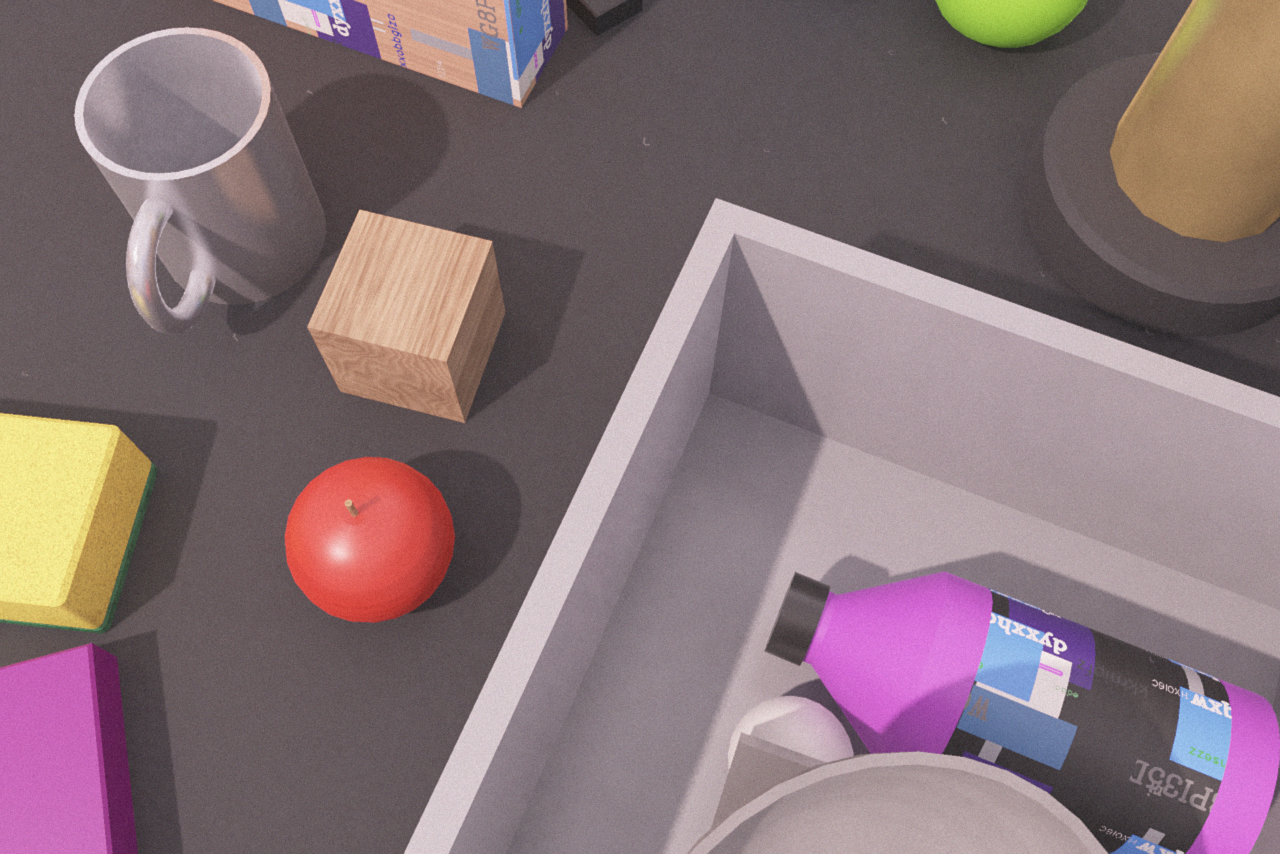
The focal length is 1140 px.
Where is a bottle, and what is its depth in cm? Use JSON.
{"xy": [1043, 708], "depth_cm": 35.4}
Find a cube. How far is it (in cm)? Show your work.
Pixel: (410, 315)
Endpoints: (385, 402), (429, 227)
Size in the image = sqrt((429 - 385)**2 + (402 - 227)**2) = 180 px
True size ~ 7.4 cm
Depth = focal length * true size / size in the image = 1140 * 7.4 / 180 = 46.9 cm
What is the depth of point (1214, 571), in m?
0.432
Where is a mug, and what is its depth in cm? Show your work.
Pixel: (216, 207)
Endpoints: (141, 37), (246, 303)
Size in the image = sqrt((246 - 141)**2 + (303 - 37)**2) = 286 px
True size ~ 11.0 cm
Depth = focal length * true size / size in the image = 1140 * 11.0 / 286 = 43.8 cm
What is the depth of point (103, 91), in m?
0.436
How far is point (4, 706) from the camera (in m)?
0.395
